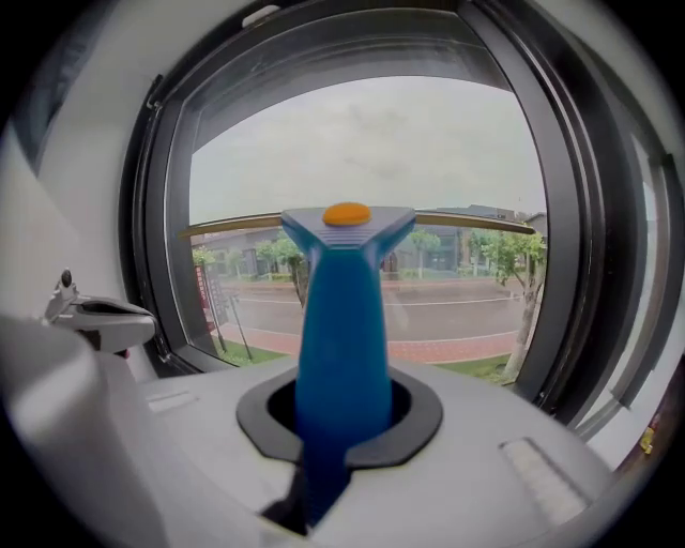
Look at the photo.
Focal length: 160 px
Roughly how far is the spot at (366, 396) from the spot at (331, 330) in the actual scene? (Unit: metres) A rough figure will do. 0.03 m
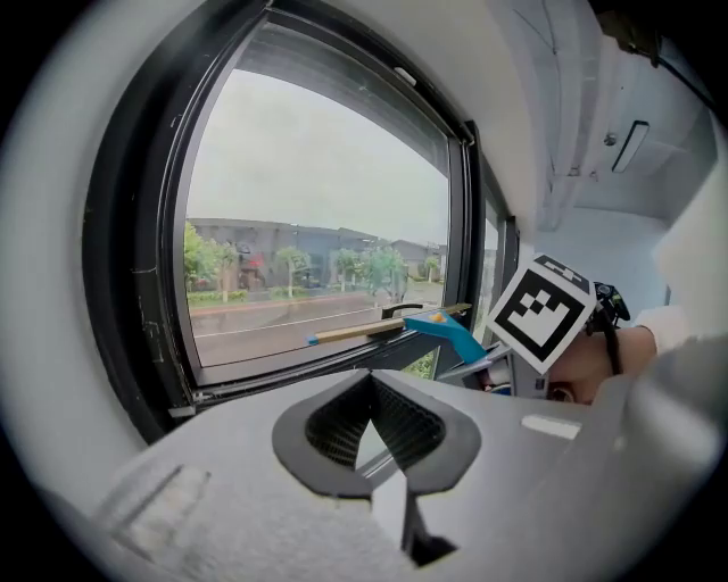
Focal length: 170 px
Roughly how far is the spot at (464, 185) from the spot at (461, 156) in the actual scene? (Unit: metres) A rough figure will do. 0.14 m
